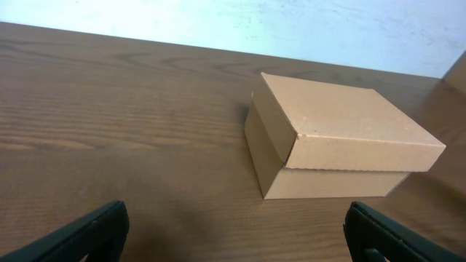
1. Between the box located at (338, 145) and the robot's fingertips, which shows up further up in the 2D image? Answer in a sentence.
In the 2D image, the box located at (338, 145) appears further up.
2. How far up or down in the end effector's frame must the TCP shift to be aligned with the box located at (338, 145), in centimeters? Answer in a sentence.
The gripper should go 4.4 cm down.
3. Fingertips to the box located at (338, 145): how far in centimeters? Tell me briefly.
About 17.5 cm straight-line.
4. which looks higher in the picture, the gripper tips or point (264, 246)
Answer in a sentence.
In the picture, the gripper tips appear higher than point (264, 246).
